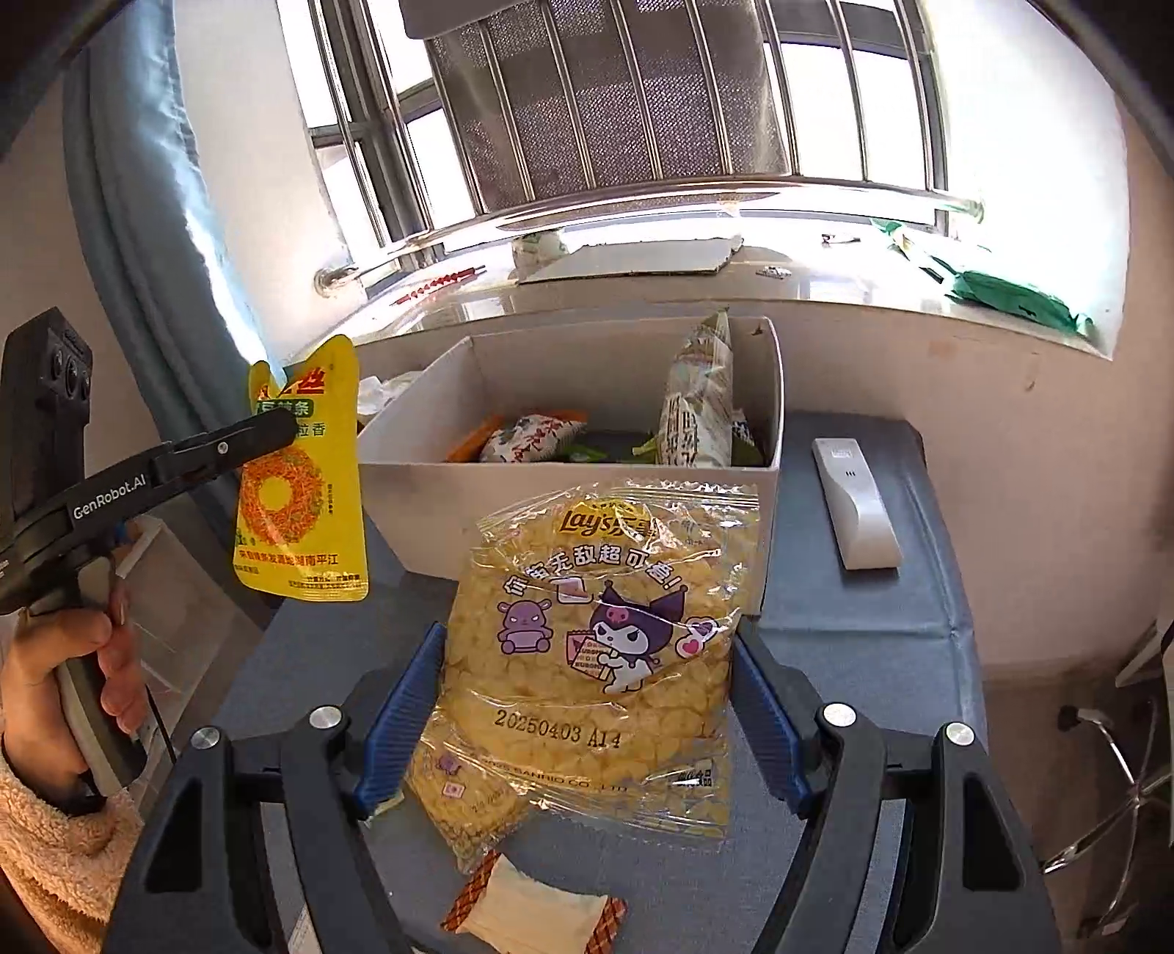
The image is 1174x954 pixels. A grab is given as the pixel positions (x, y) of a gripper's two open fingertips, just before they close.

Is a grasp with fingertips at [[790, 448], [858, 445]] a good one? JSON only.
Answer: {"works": false, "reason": "off_balance"}

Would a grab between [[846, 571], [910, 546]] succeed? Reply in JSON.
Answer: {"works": false, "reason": "slips"}

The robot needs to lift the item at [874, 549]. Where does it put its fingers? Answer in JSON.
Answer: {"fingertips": [[814, 499], [884, 498]]}

